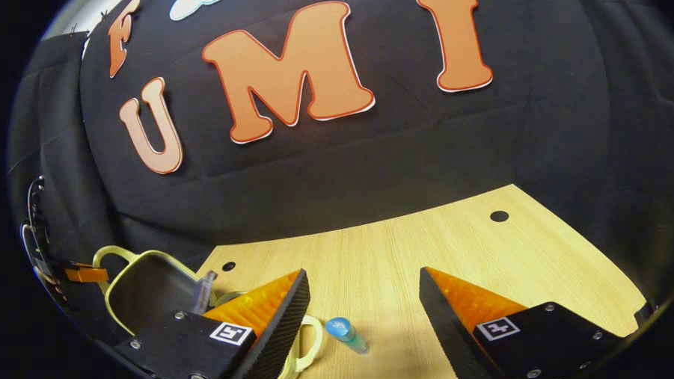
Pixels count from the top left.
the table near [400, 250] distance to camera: 59.0 cm
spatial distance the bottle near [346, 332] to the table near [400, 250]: 34.3 cm
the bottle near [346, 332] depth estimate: 28.7 cm
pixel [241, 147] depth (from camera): 59.2 cm
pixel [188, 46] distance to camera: 43.1 cm
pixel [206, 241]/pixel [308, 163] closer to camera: pixel [308, 163]
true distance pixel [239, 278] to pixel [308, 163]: 46.0 cm
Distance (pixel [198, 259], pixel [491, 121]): 116.3 cm
